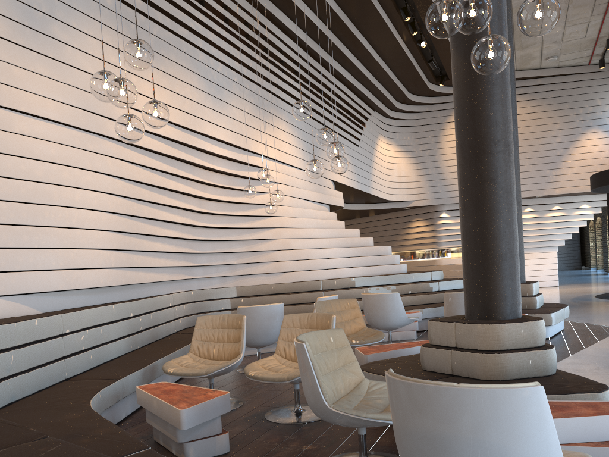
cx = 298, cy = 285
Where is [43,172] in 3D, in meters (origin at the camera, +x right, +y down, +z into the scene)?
(-2.10, -0.93, 4.32)

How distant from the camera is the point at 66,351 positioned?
4.19m

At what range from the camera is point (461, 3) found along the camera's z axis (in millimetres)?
2252

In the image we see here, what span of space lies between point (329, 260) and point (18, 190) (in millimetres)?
5595

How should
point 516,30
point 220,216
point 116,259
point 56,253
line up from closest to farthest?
point 56,253
point 116,259
point 220,216
point 516,30

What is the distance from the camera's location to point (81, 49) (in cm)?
477

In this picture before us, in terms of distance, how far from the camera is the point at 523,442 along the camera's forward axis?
1587 millimetres

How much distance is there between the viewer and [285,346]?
4365 millimetres

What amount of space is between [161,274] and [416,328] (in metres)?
3.64

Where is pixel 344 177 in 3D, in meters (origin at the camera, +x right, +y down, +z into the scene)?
(1.00, -2.35, 11.47)

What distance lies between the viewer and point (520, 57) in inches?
531

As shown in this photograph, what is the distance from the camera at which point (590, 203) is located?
15732 millimetres

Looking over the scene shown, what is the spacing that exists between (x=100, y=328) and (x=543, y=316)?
5.32 meters

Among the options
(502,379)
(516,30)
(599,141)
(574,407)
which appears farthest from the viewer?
(599,141)

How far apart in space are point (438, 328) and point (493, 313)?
1.24 feet

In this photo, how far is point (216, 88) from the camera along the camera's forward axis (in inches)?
269

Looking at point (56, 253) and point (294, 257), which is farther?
point (294, 257)

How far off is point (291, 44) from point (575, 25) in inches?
274

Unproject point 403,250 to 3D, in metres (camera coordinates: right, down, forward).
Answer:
(3.44, -1.15, 17.17)

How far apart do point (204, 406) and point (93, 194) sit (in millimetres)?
2648

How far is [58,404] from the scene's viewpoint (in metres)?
3.36

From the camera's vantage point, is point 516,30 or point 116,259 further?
point 516,30
